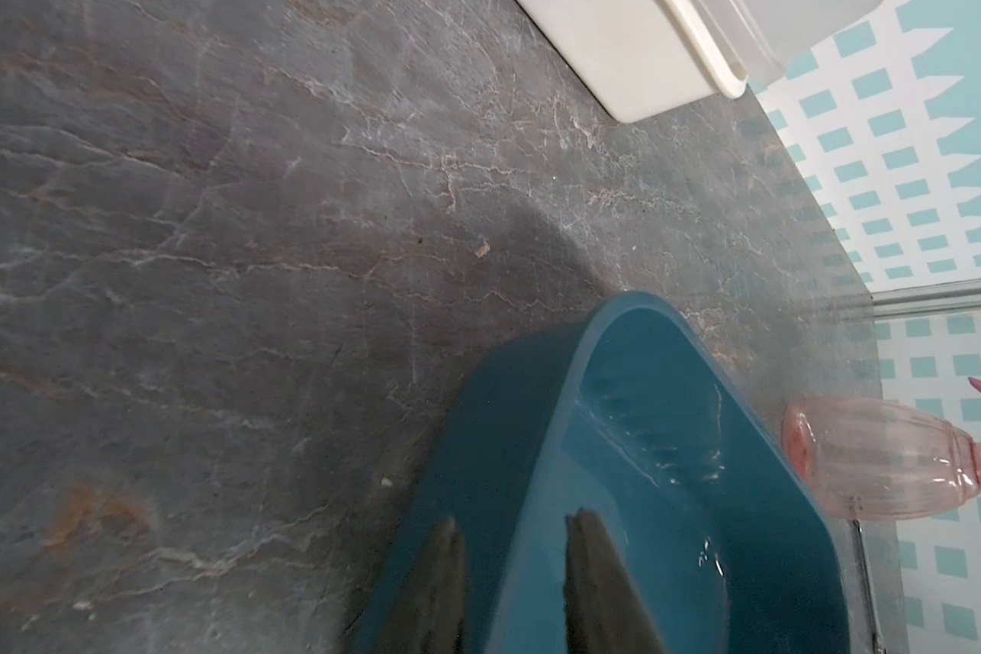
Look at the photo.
how far is the dark teal plastic tub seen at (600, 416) off the gripper centerline, left or right? right: 1.7 inches
Tell me the along-axis distance from the gripper's tips to the dark teal plastic tub. approximately 4.4 inches
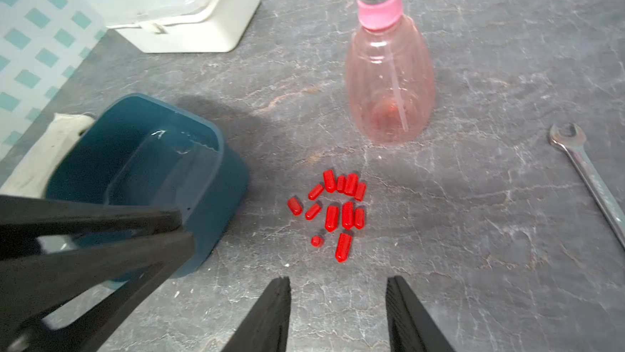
how far is the pink spray bottle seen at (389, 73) off the gripper centerline, left or right? right: 1.6 inches
Tell me the along-axis distance from the gripper's tips to the pink spray bottle. approximately 5.5 inches
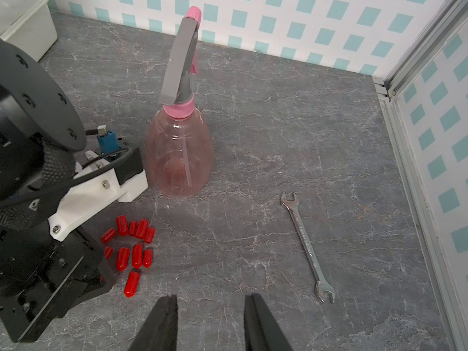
how far is the wrench off the gripper centerline, left or right? right: 5.2 inches
Tell me the along-axis distance from the gripper's tips to the pink spray bottle. approximately 7.6 inches
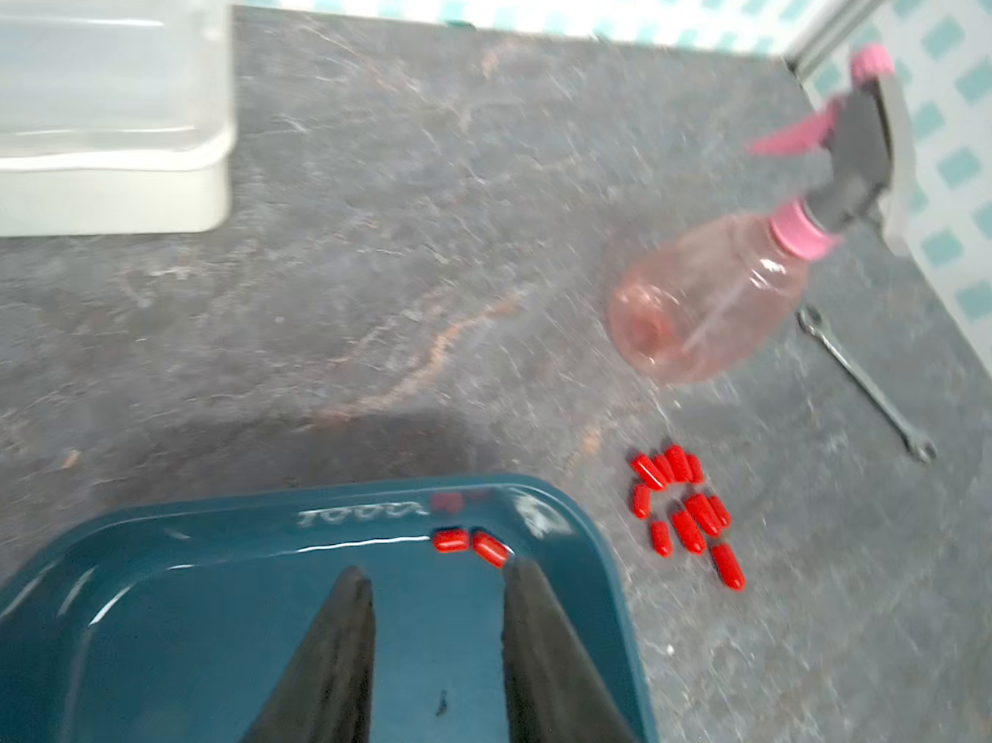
how far is the pink spray bottle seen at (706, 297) off the gripper centerline, left or right? right: 6.4 inches
Tell me the along-axis distance from the gripper's tips to the pink spray bottle. approximately 7.9 inches
